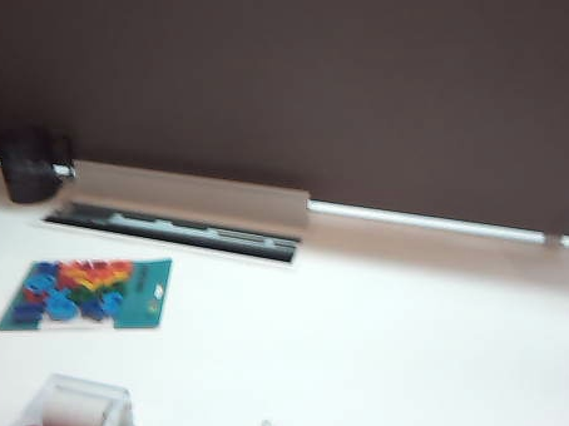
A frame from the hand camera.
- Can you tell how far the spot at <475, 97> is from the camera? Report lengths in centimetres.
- 68.5 centimetres.
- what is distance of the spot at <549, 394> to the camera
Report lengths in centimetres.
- 54.9 centimetres.
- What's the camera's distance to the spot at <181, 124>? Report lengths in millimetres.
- 802 millimetres.
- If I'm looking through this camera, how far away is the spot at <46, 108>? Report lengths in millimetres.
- 846 millimetres.
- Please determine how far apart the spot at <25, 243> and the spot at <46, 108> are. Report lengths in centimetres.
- 22.3 centimetres.
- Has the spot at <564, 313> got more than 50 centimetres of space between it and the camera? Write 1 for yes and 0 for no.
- 1
